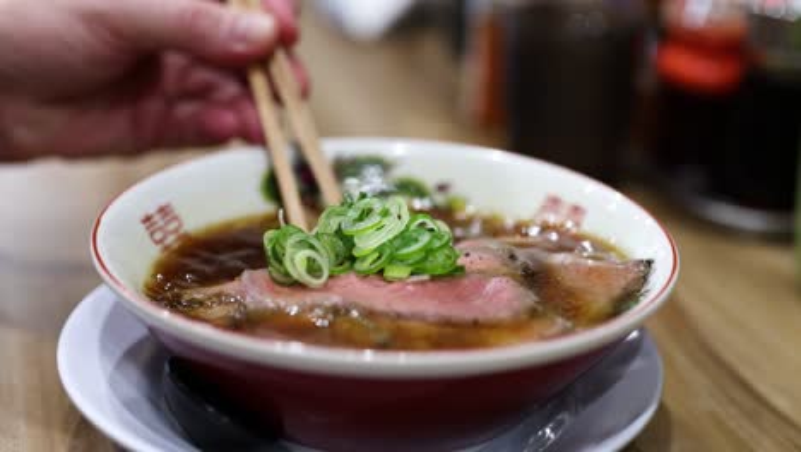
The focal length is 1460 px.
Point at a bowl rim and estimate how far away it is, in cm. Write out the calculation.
Location: (384, 358)
Opposite edges: (122, 302), (656, 307)
Apparent size = √((656 − 122)² + (307 − 302)²) = 534 px
True size ≈ 15.8 cm
Depth = focal length × true size ÷ apparent size = 1460 × 15.8 ÷ 534 = 43.2 cm
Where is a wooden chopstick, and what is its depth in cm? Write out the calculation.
Location: (303, 125)
Opposite edges: (276, 52), (334, 202)
Apparent size = √((334 − 276)² + (202 − 52)²) = 161 px
True size ≈ 6.8 cm
Depth = focal length × true size ÷ apparent size = 1460 × 6.8 ÷ 161 = 61.7 cm
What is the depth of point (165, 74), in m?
0.758
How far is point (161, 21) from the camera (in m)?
0.639
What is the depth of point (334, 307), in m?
0.482
